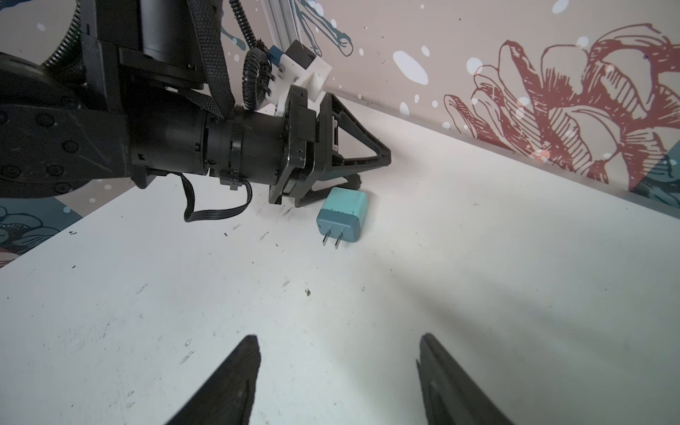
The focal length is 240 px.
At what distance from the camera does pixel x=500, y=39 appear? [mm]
261 mm
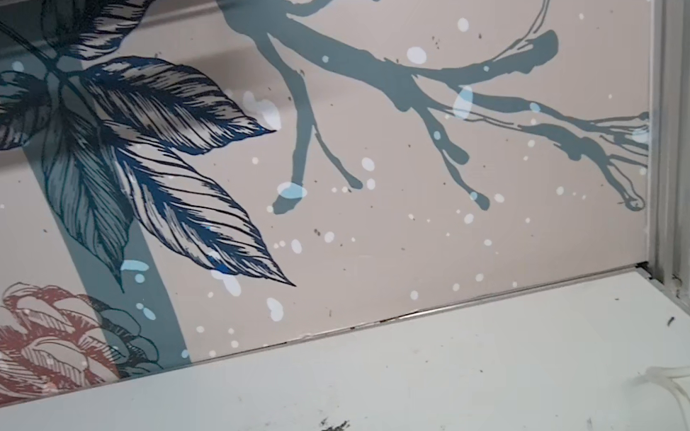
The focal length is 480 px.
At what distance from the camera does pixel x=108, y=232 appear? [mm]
554 mm
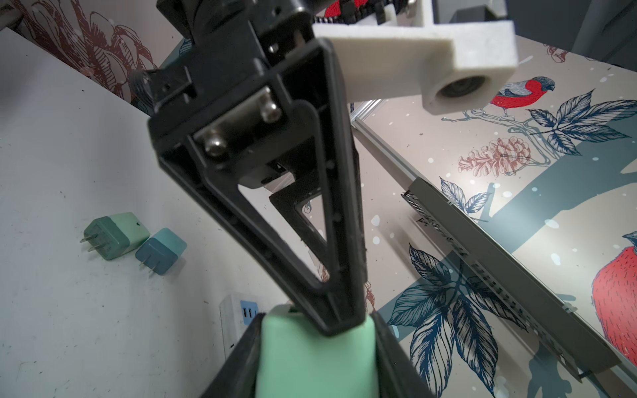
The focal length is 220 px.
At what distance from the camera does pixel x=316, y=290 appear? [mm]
71 mm
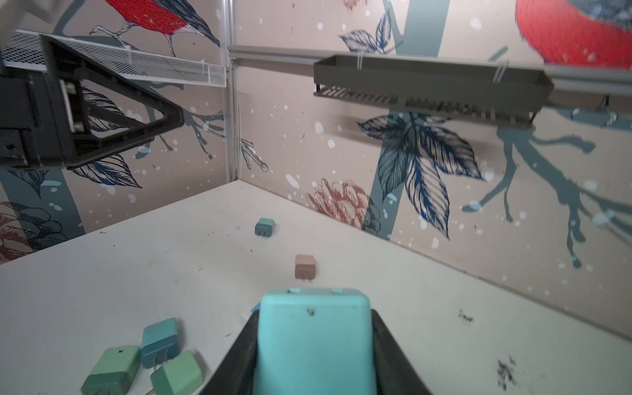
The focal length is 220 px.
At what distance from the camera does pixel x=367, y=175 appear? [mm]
654 mm
